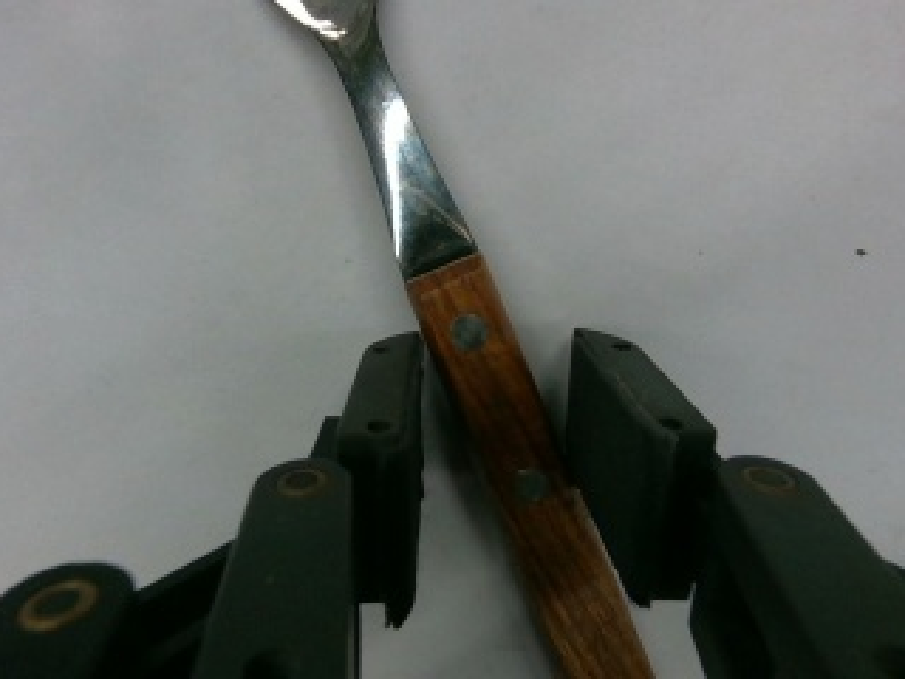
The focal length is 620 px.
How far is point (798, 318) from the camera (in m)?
0.109
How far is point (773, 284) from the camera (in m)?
0.108
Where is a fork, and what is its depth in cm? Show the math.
Position in the image: (490, 383)
Edges: (433, 352), (508, 320)
Span in the image = √((508 − 433)² + (352 − 320)²) = 82 px
True span ≈ 1.3 cm
Depth = focal length × true span / span in the image = 620 × 1.3 / 82 = 9.8 cm
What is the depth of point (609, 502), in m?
0.080
